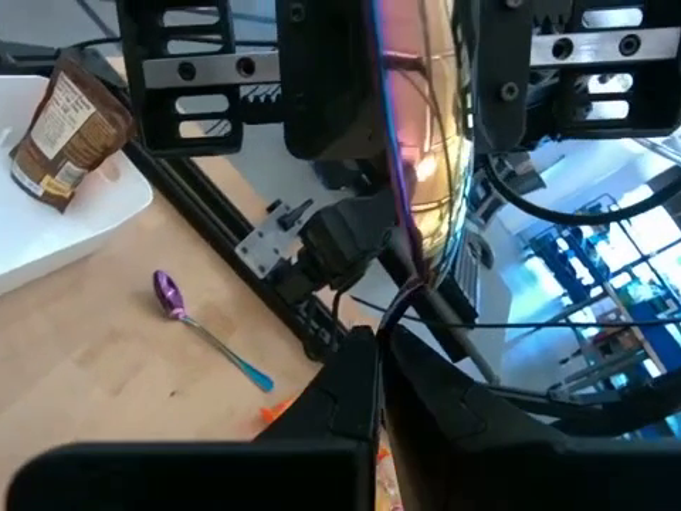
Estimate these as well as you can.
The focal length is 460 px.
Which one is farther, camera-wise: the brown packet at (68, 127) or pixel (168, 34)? the brown packet at (68, 127)
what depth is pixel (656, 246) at approx. 4.097 m
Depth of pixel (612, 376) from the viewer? approx. 4.086 m
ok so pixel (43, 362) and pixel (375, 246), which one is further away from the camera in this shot pixel (375, 246)
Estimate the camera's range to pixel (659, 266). approx. 4.081 m
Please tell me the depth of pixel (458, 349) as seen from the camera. approx. 0.860 m
